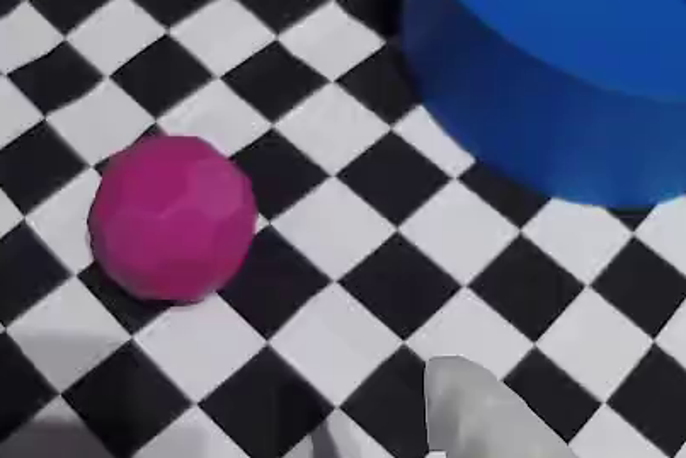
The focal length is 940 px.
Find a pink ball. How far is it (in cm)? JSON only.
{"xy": [174, 206], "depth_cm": 17.1}
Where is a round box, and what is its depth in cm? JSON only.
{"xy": [598, 28], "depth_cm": 25.0}
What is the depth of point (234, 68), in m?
0.230
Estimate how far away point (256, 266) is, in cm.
20.1
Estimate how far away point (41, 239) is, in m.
0.200
